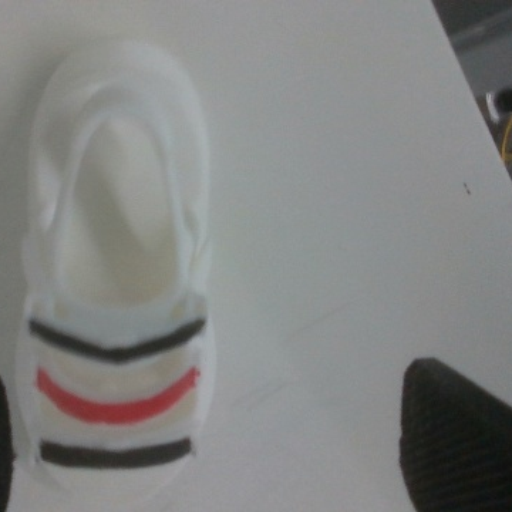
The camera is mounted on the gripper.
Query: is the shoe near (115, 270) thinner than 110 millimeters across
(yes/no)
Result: yes
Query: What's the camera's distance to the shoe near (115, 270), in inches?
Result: 7.2 inches
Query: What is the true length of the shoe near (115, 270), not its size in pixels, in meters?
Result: 0.114 meters
